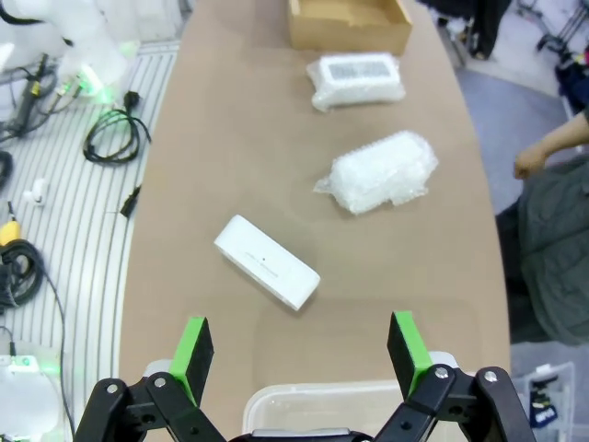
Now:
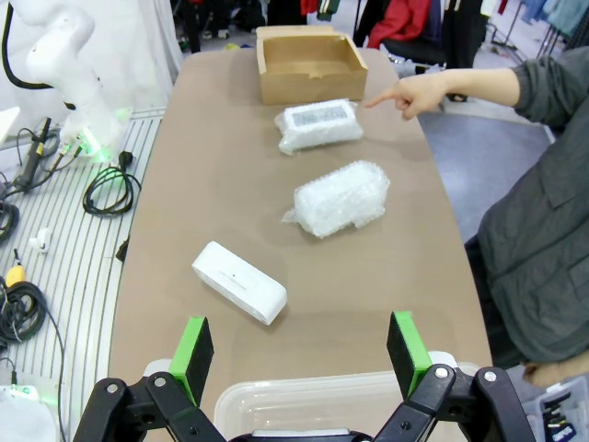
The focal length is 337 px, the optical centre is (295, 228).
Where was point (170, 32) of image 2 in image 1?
out of view
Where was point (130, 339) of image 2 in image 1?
[140, 318]
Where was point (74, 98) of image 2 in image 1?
[73, 33]
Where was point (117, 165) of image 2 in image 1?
[121, 107]
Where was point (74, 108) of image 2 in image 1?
[73, 44]
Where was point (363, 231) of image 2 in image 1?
[400, 209]
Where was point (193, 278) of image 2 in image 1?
[214, 252]
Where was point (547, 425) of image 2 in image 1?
[532, 404]
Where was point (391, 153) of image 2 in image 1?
[432, 121]
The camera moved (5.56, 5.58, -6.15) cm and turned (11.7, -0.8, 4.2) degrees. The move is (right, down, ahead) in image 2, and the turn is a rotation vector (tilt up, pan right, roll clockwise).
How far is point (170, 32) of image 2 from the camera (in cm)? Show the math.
Same point in image 1: out of view, so can't triangulate
Depth by eye ≈ 189.1 cm
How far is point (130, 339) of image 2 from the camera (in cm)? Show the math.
Same point in image 1: (140, 318)
Lens distortion: too large to triangulate
Depth by eye ≈ 45.8 cm
